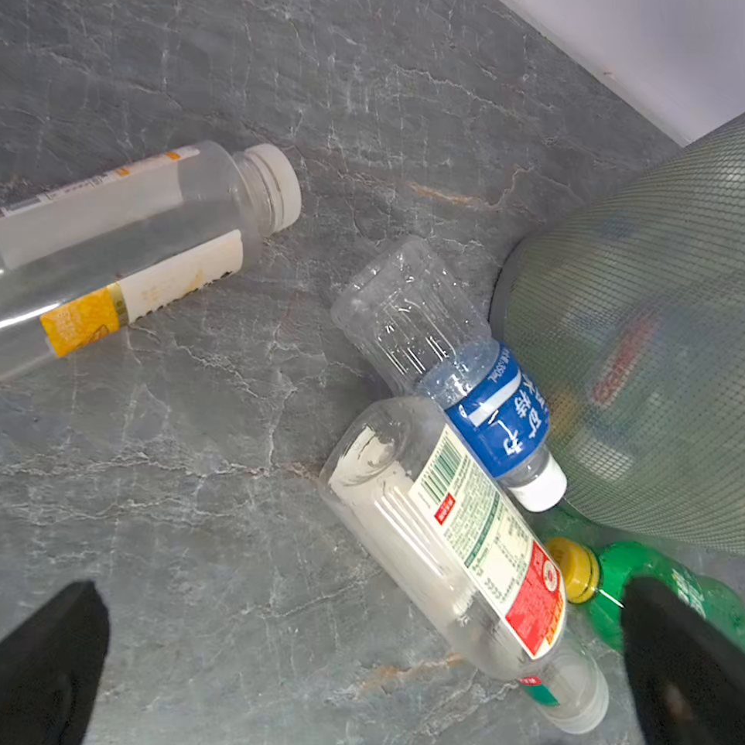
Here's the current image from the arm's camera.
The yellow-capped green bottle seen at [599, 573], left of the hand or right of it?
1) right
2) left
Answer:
1
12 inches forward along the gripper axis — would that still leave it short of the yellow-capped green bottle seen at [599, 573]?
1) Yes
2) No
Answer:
2
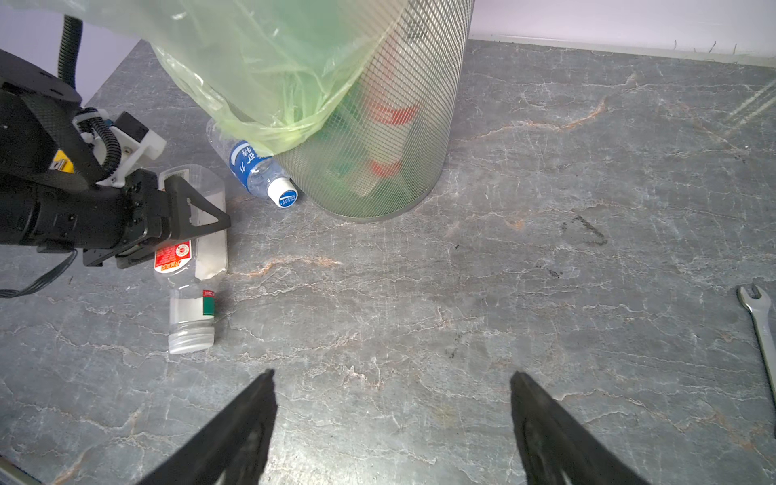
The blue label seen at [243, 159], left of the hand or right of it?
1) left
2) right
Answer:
1
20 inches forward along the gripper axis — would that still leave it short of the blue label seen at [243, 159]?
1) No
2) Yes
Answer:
1
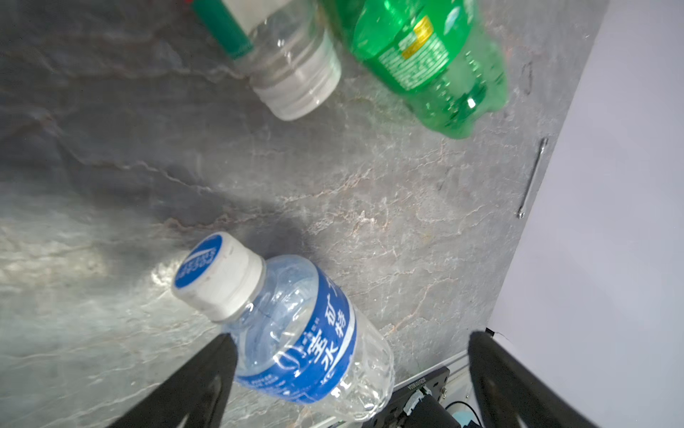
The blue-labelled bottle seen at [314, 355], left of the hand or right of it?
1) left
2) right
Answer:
1
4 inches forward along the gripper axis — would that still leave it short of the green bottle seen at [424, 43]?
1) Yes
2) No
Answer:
2
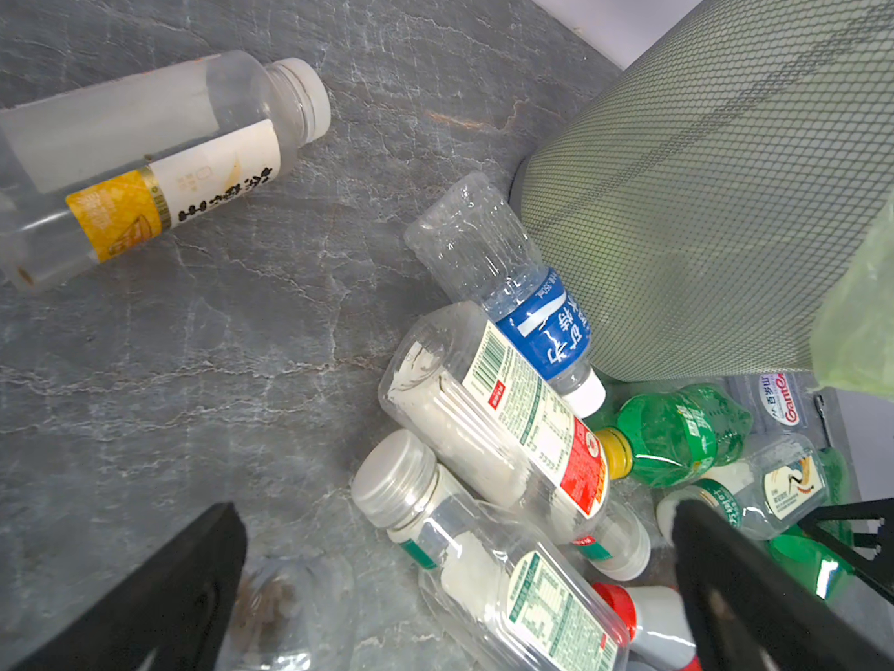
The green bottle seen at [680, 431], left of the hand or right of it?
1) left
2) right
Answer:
2
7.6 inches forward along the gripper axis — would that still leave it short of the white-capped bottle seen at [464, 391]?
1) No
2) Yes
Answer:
1
